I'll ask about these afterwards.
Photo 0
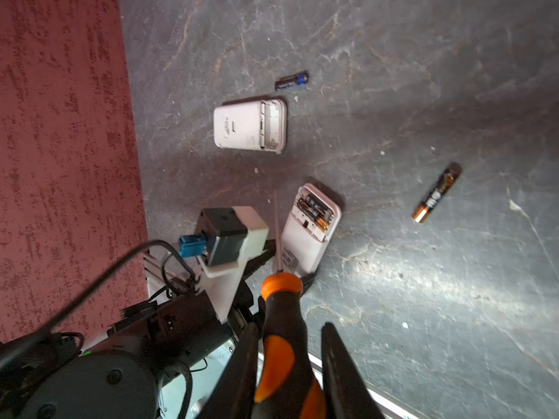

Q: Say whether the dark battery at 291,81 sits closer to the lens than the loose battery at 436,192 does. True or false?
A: False
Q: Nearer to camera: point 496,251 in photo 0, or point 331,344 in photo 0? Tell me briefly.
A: Point 331,344 in photo 0, I think.
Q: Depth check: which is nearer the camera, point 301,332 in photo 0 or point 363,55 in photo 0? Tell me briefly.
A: I'd say point 301,332 in photo 0.
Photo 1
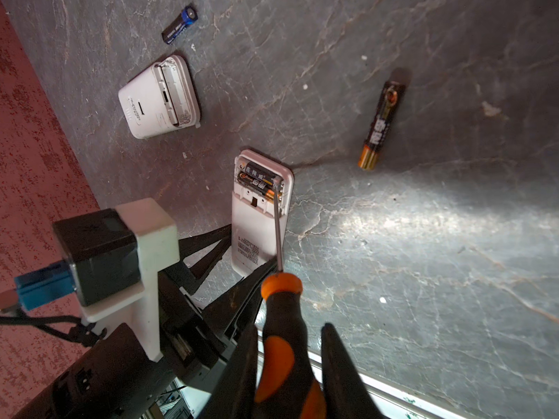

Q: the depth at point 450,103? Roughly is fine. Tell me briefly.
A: Around 0.11 m.
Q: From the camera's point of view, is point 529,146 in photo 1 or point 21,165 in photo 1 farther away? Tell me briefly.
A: It's point 21,165 in photo 1.
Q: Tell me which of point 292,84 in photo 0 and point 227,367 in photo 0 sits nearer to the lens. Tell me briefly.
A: point 227,367 in photo 0
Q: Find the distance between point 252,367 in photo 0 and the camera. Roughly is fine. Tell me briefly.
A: 0.07 m from the camera.
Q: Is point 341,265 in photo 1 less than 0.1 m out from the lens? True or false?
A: False
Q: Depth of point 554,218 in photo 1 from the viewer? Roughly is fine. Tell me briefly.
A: I'd say 0.10 m.
